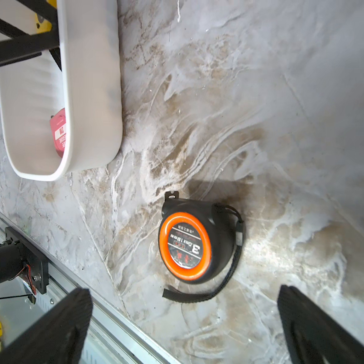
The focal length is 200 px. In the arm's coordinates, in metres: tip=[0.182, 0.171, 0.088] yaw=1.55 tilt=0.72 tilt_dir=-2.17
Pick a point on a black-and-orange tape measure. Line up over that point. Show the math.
Black-and-orange tape measure: pixel (192, 246)
Spot straight below the gripper: (241, 247)
Gap right in the image ≈ -0.024 m
Gap up in the image ≈ 0.004 m
Image right, in the arm's axes = (cos(yaw), sin(yaw)) = (cos(1.55), sin(1.55)) = (0.021, 1.000)
Image up, in the arm's axes = (-sin(yaw), cos(yaw)) = (-1.000, 0.021)
Move = gap right * image right + gap up * image up = -0.024 * (0.021, 1.000) + 0.004 * (-1.000, 0.021) = (-0.005, -0.024) m
Goal = tip + move = (0.182, 0.171) + (-0.005, -0.024) = (0.177, 0.147) m
Distance to move = sqrt((-0.005)^2 + (-0.024)^2) = 0.025 m
Already lined up (within 0.02 m)? 0.025 >= 0.02, so no
